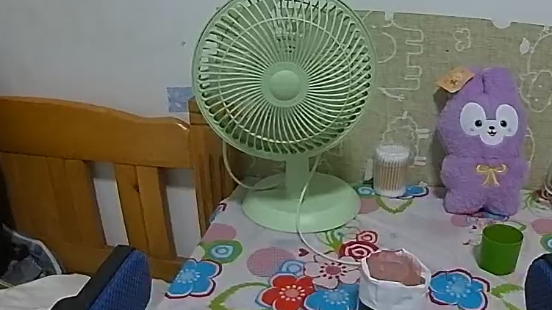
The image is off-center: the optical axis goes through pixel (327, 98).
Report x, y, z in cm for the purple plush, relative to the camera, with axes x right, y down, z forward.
(22.1, -0.1, 64.6)

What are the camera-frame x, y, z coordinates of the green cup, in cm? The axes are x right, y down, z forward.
(19.4, 14.7, 49.2)

